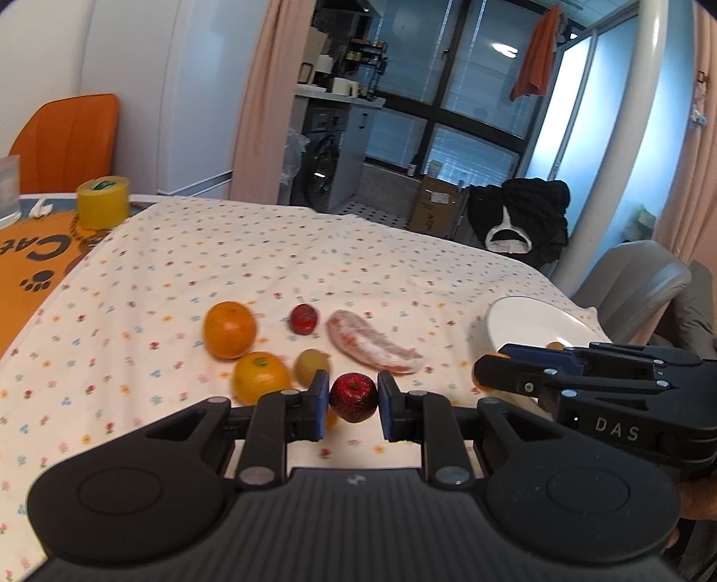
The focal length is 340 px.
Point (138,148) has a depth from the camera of 74 centimetres.
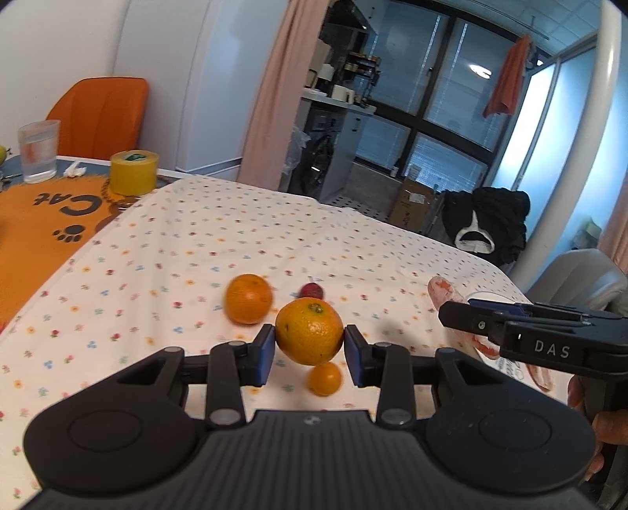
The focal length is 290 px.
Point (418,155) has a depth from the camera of 254 centimetres.
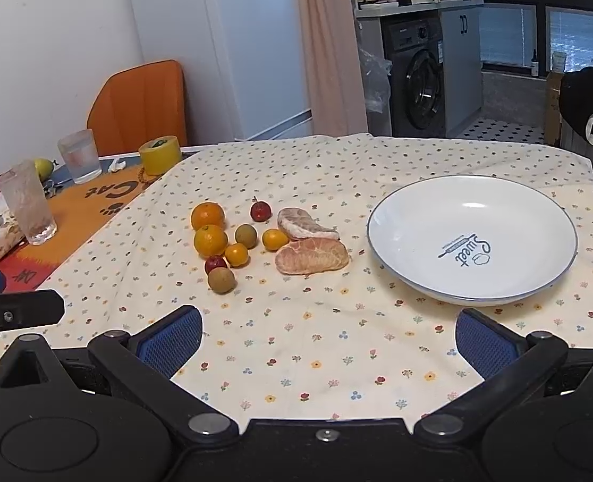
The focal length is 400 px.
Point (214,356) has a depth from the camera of 32 centimetres.
